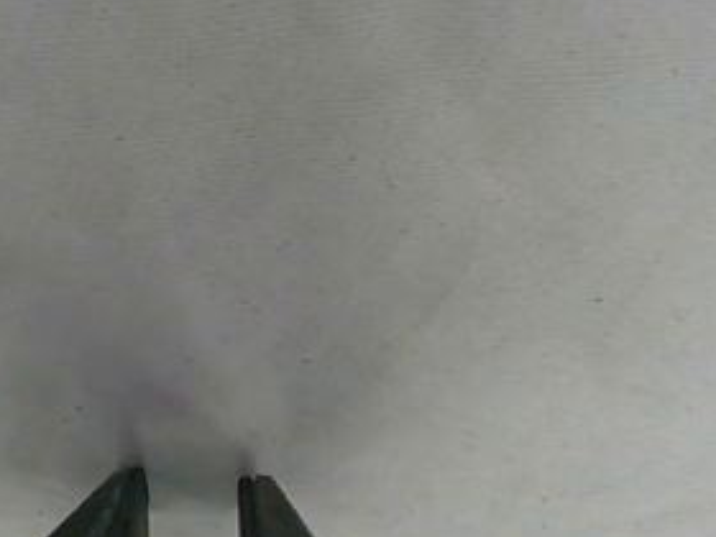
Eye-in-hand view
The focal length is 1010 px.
point <167, 364> distance from lens: 12.8 centimetres
point <39, 136> distance from lens: 10.4 centimetres
point <530, 320> distance from lens: 13.7 centimetres
point <379, 244> distance from lens: 12.3 centimetres
